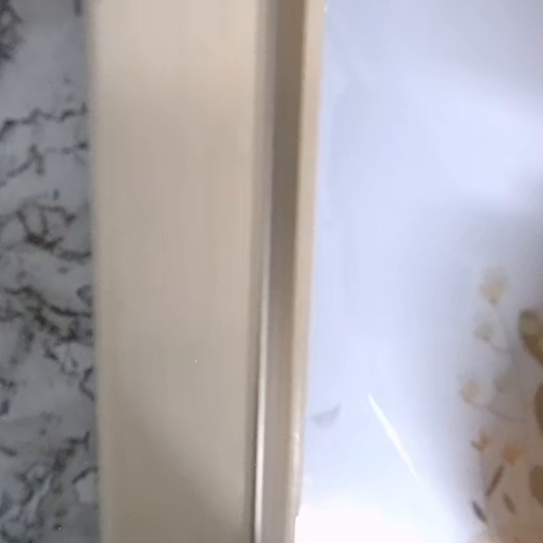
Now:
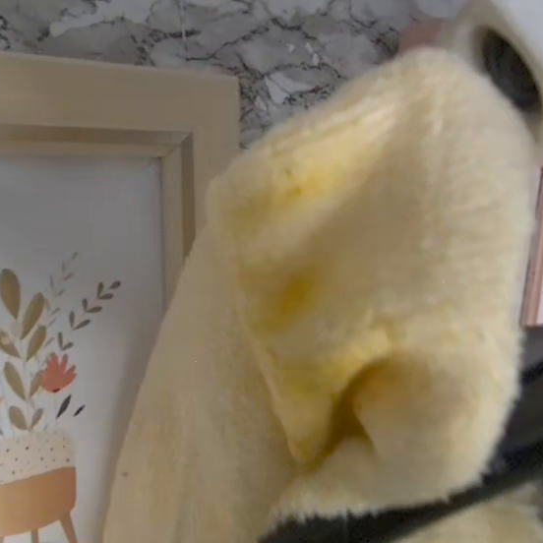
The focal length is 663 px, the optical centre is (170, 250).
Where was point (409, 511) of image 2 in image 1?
moved
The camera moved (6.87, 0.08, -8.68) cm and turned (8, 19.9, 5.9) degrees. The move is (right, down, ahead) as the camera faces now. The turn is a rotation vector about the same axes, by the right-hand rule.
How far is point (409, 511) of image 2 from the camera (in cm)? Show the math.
In image 1: it moved, so can't triangulate
Estimated depth ≈ 10.2 cm
